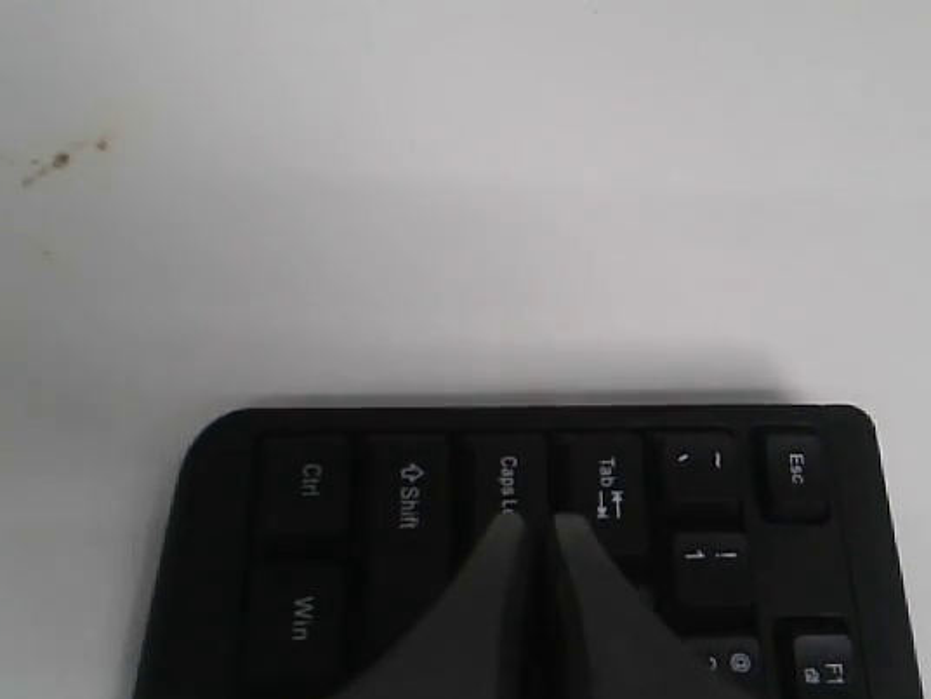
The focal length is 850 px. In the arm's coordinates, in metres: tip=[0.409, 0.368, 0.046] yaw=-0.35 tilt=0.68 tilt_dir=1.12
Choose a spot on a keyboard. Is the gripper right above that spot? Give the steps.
Keyboard: pixel (325, 522)
Where the gripper would land: (504, 636)
Error right in the image ~ -0.035 m
Error up in the image ~ 0.019 m
Image right, in the arm's axes = (cos(yaw), sin(yaw)) = (cos(-0.35), sin(-0.35)) = (0.939, -0.343)
Image up, in the arm's axes = (-sin(yaw), cos(yaw)) = (0.343, 0.939)
Move = error right * image right + error up * image up = -0.035 * (0.939, -0.343) + 0.019 * (0.343, 0.939) = (-0.026, 0.030) m
Target = tip + move = (0.409, 0.368) + (-0.026, 0.030) = (0.383, 0.398) m
Length of the move = sqrt((-0.026)**2 + 0.030**2) = 0.040 m
Lined up (within 0.02 m)? 0.040 >= 0.02, so no
